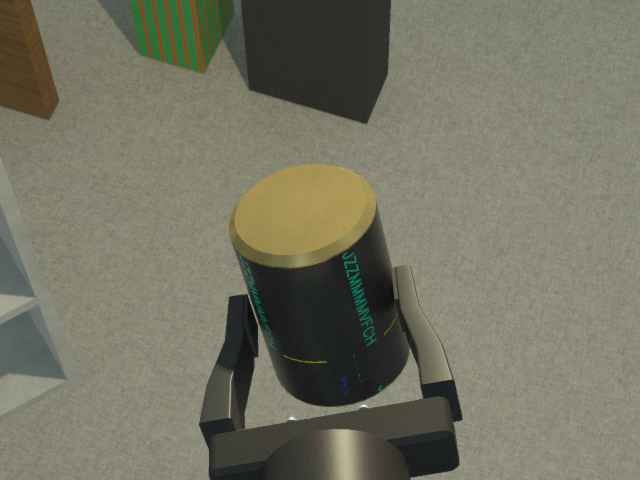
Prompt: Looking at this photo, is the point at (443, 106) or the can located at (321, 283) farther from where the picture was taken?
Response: point at (443, 106)

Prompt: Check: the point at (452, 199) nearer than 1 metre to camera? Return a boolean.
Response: false

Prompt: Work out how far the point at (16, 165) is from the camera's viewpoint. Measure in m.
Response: 2.20

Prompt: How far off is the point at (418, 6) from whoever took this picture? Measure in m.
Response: 2.34

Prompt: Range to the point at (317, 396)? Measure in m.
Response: 0.77

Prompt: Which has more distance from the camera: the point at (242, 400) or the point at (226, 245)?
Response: point at (226, 245)

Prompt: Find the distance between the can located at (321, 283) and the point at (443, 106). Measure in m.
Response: 1.56

